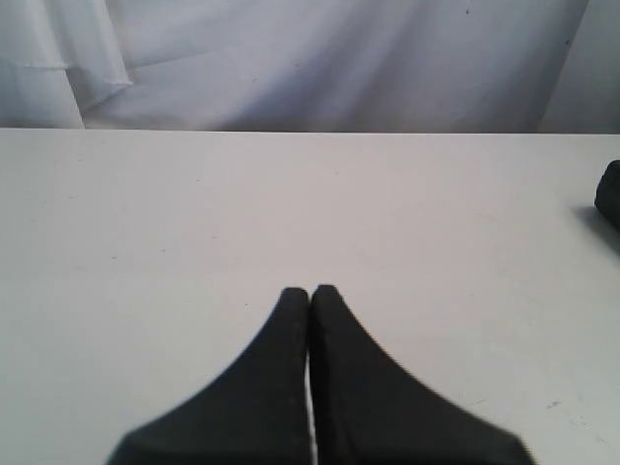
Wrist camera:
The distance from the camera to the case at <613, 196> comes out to 47 cm.
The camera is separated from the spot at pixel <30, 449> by 29 cm.
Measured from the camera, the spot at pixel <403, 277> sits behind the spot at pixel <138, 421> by 12 cm.
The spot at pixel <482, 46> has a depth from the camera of 80 cm.
